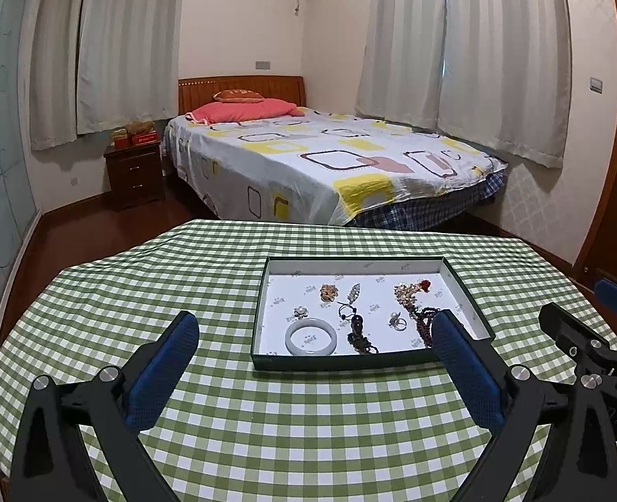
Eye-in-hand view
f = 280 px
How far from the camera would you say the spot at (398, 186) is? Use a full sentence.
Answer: The z-distance from the camera to the spot at (398, 186) is 81.5 cm.
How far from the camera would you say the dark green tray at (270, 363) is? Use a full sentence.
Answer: The z-distance from the camera to the dark green tray at (270, 363) is 31.5 cm.
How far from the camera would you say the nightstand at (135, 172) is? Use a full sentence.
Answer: The z-distance from the camera to the nightstand at (135, 172) is 178.5 cm.
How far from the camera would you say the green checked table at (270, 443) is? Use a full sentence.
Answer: The z-distance from the camera to the green checked table at (270, 443) is 24.4 cm.
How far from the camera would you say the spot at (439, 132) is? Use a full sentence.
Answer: The z-distance from the camera to the spot at (439, 132) is 173.2 cm.
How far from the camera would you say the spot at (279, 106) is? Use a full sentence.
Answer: The z-distance from the camera to the spot at (279, 106) is 215.0 cm.
